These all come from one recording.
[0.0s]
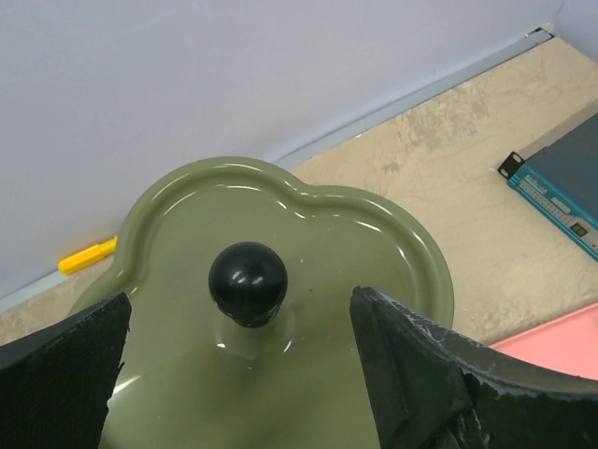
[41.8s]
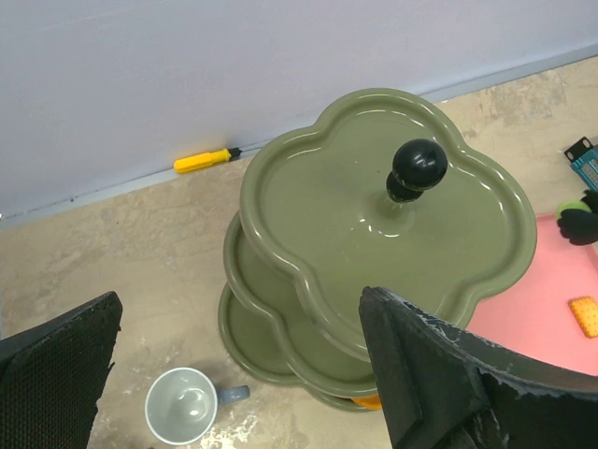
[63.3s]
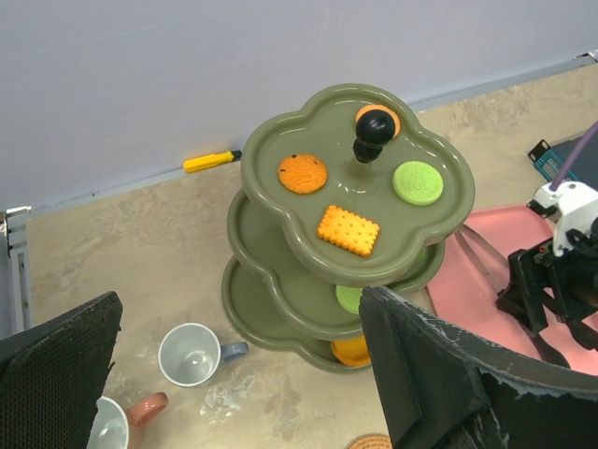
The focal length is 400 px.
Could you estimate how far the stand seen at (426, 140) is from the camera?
0.386m
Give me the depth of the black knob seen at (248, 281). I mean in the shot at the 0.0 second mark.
0.143m
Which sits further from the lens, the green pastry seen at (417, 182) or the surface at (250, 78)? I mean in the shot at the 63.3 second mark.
the surface at (250, 78)
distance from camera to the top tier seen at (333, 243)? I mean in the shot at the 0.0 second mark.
0.228m
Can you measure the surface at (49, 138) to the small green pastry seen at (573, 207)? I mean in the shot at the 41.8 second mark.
0.619m
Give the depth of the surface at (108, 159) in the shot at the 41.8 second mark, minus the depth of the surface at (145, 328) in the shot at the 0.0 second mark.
0.324m
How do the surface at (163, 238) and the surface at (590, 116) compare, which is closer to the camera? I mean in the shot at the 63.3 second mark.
the surface at (163, 238)
